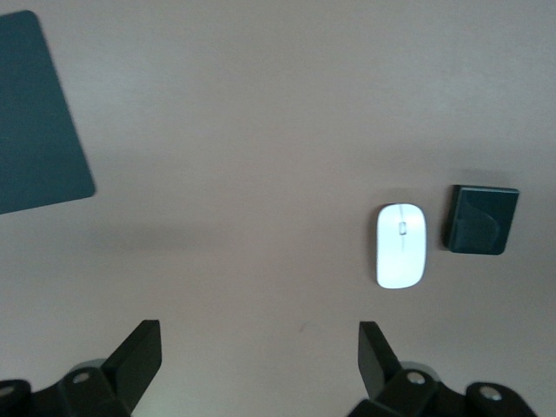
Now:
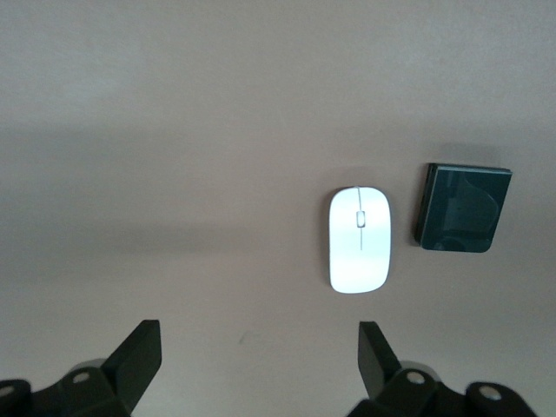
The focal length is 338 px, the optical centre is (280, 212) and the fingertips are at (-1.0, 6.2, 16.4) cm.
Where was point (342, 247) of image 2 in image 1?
[388, 251]
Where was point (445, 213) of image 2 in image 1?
[466, 224]
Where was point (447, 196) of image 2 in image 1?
[468, 211]
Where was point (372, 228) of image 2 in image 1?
[410, 235]
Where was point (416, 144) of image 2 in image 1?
[443, 169]
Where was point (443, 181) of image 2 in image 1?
[465, 198]
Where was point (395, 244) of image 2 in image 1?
[429, 249]
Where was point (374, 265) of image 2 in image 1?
[412, 265]
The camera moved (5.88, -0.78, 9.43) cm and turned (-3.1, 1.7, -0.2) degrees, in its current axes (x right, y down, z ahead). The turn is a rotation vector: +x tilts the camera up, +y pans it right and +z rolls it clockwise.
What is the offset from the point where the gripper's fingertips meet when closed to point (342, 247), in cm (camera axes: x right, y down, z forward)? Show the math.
In image 1: (388, 251)
Lens distortion: small
With the camera's turn undone = (388, 251) rotated by (3.1, -1.7, 0.2) degrees = (376, 233)
Parallax in x = 376 - 342 = 34 px
Pixels from centre = 376 - 280 = 96 px
Depth = (focal length × move right - pixels from centre × move ahead) / parallax = (338 × 5.88 - 96 × 9.43) / 34 = (1987.44 - 905.28) / 34 = 1082.16 / 34 = 31.8 cm
Right of the camera = (x - centre x) × depth / focal length = (342 - 280) × 31.8 / 338 = 5.8 cm
Down from the camera = (y - centre y) × depth / focal length = (247 - 212) × 31.8 / 338 = 3.3 cm
Offset = (right, down, depth) - fingertips = (5.8, 3.3, 31.8) - (-1.0, 6.2, 16.4) = (6.8, -2.9, 15.4) cm
Would the fingertips close on that exact spot? no
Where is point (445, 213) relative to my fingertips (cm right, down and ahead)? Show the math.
In image 1: (466, 224)
Lens distortion: small
With the camera's turn undone = (466, 224) rotated by (3.1, -1.7, 0.2) degrees = (453, 206)
Parallax in x = 453 - 445 = 8 px, too small to triangulate
Depth ≈ 31.5 cm
Right of the camera = (x - centre x) × depth / focal length = (445 - 280) × 31.5 / 338 = 15.4 cm
Down from the camera = (y - centre y) × depth / focal length = (213 - 212) × 31.5 / 338 = 0.1 cm
Offset = (right, down, depth) - fingertips = (15.4, 0.1, 31.5) - (-1.0, 6.2, 16.4) = (16.4, -6.1, 15.1) cm
Would the fingertips close on that exact spot? no
